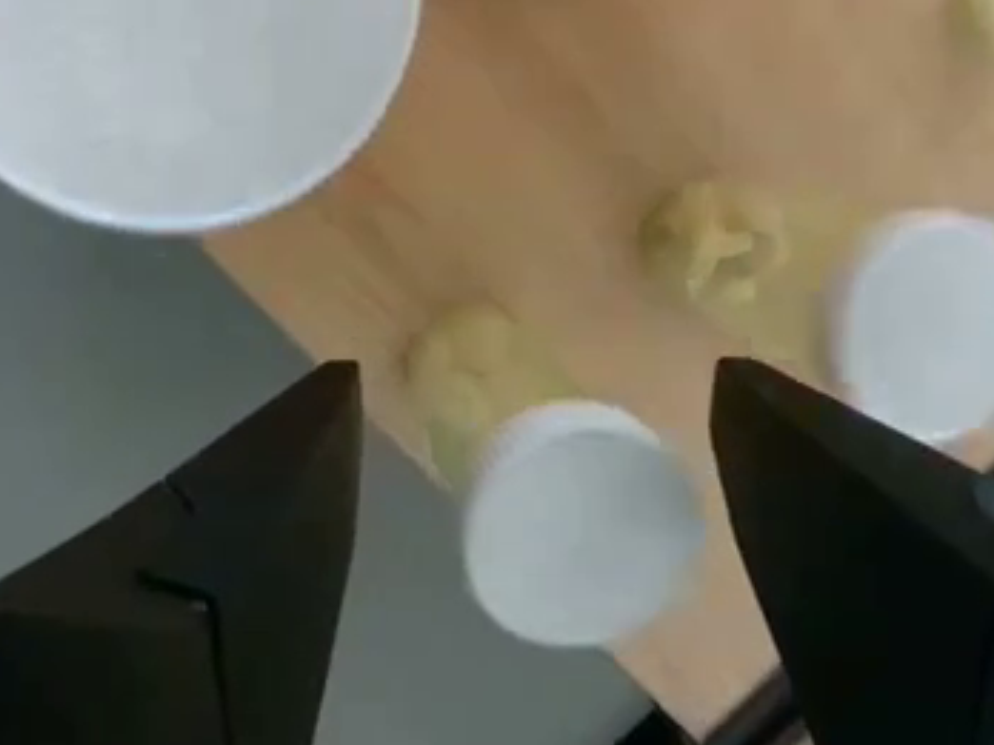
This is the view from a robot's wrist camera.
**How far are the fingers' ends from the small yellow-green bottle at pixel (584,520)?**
0.7in

